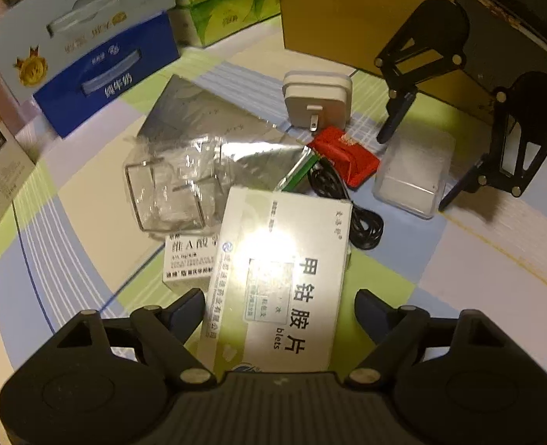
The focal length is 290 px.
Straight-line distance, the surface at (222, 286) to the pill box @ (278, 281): 3.0 centimetres.
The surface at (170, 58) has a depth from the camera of 38.2 centimetres.
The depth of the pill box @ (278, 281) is 14.9 centimetres.
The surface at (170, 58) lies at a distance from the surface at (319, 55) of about 22.8 centimetres.
